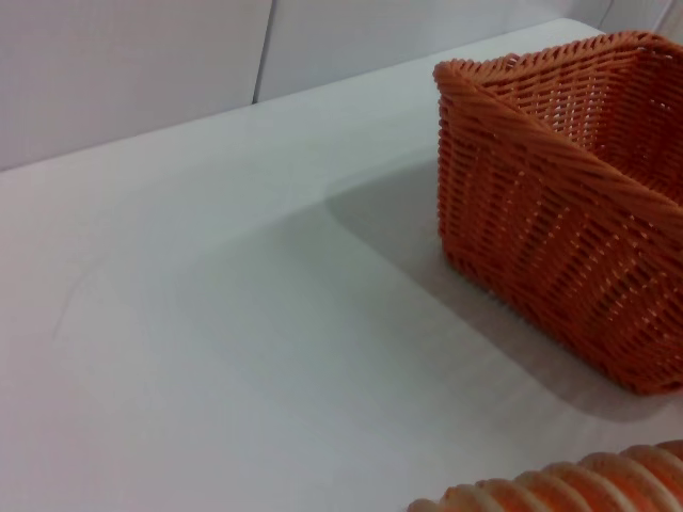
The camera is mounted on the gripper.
Depth to pixel (127, 145), please. Roughly is fine. approx. 41 centimeters
Depth to the basket at (576, 203), please. Roughly is fine. approx. 30 centimeters
Depth to pixel (375, 283), please. Roughly is fine. approx. 37 centimeters
Depth to pixel (612, 281), please. Roughly is fine. approx. 31 centimeters
